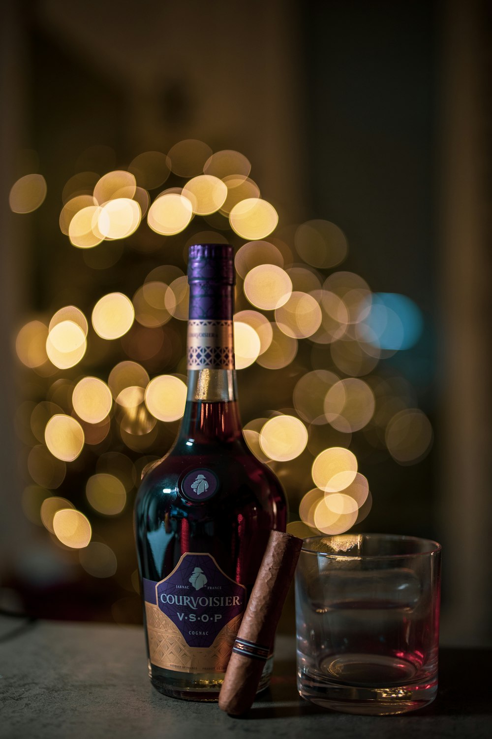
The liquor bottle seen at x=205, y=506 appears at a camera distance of 0.73 meters.
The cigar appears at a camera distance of 0.71 meters.
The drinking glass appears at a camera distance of 0.72 meters.
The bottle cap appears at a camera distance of 0.74 meters.
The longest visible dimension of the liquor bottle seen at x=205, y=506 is 0.29 meters.
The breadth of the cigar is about 0.02 meters.
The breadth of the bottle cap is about 0.03 meters.
